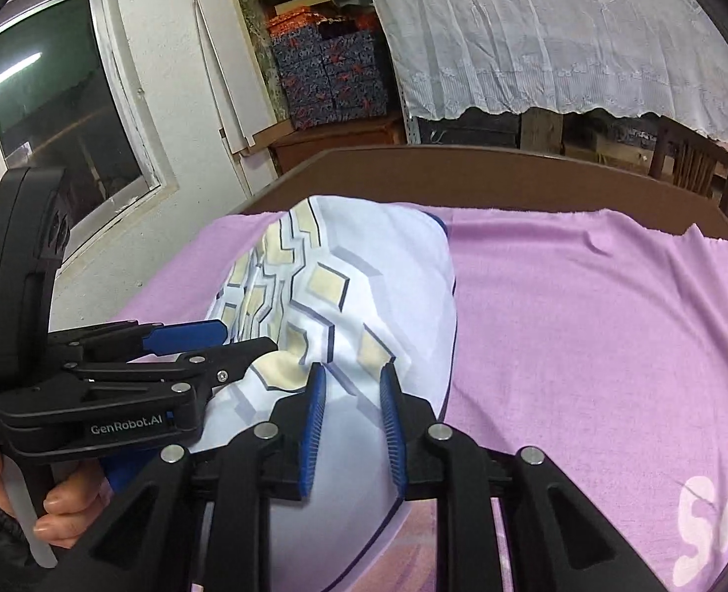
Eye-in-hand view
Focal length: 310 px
measured distance the surface at (350, 87) to the surface at (136, 94): 0.88 m
the surface at (101, 247) observed depth: 0.74 m
the surface at (403, 75) observed depth: 0.82 m
the surface at (427, 75) / the surface at (403, 75) distance: 0.08 m
closest to lens, the surface at (448, 121) or the surface at (198, 262): the surface at (198, 262)
the surface at (350, 87) z distance from camera: 1.08 m
the surface at (427, 75) camera range: 0.79 m
camera depth of the surface at (136, 94): 0.70 m
